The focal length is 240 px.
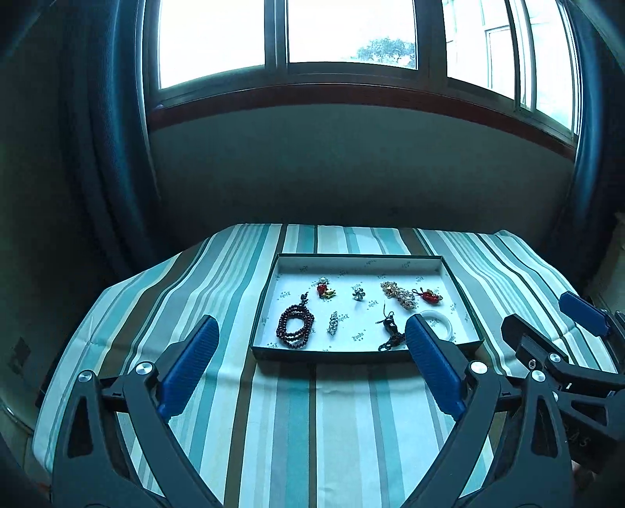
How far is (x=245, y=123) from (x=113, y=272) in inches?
27.59

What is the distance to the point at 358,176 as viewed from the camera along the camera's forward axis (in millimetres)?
771

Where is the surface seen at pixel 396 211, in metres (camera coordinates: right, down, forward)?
(0.309, -0.150, 0.834)

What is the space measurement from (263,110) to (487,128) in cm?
80.2

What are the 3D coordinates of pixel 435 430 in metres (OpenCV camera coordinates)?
(0.146, 0.211, 0.198)

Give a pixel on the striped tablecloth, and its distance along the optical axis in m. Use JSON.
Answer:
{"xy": [312, 430], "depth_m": 0.218}

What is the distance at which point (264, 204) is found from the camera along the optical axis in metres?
0.84

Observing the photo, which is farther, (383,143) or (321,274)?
(383,143)

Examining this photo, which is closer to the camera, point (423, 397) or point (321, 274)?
point (423, 397)

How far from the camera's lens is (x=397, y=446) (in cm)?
19.1

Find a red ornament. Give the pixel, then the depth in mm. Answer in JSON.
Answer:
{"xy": [322, 290], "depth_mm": 403}

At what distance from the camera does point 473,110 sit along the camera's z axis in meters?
0.59

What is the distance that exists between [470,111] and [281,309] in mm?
869

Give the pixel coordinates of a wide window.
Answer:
(351, 35)

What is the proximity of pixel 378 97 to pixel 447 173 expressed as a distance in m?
0.37

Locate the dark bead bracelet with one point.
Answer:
(293, 330)

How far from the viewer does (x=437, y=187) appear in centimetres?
77.1

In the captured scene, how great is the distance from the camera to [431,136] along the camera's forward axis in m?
0.67

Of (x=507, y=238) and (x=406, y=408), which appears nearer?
(x=406, y=408)

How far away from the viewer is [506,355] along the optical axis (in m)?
0.26

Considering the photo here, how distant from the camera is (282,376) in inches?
11.03

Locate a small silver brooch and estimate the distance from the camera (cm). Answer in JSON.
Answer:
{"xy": [332, 323], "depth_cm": 34.1}
